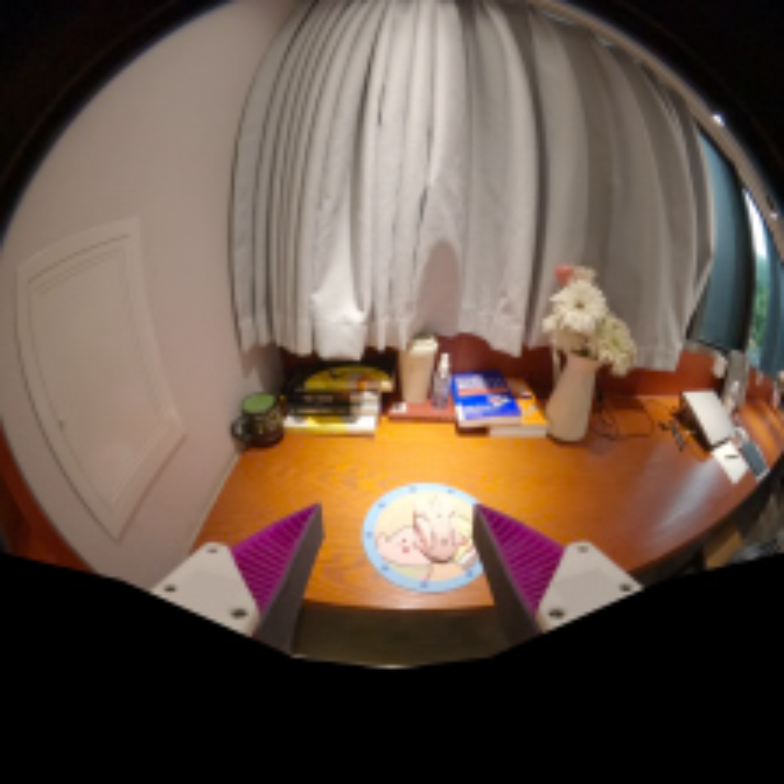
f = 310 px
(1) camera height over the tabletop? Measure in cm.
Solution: 43.8cm
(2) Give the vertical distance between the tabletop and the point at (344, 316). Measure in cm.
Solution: 26.9cm
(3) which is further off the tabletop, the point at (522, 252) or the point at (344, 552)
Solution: the point at (522, 252)
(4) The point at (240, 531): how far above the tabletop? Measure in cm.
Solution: 0.0cm
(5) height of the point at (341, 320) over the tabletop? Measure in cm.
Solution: 26.4cm
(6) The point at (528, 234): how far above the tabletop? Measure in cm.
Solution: 44.0cm
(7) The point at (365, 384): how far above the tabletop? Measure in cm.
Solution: 9.0cm
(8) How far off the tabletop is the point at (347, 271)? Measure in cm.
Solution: 35.0cm
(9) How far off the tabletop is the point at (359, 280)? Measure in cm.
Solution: 33.5cm
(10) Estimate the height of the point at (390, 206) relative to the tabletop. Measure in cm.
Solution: 47.1cm
